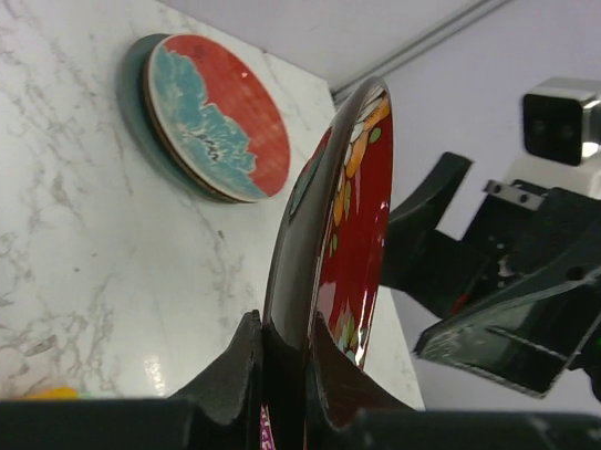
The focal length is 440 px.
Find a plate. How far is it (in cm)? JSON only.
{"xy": [216, 115], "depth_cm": 52.8}
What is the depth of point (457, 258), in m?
0.28
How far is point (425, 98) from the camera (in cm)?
82.8
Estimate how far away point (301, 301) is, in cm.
11.0
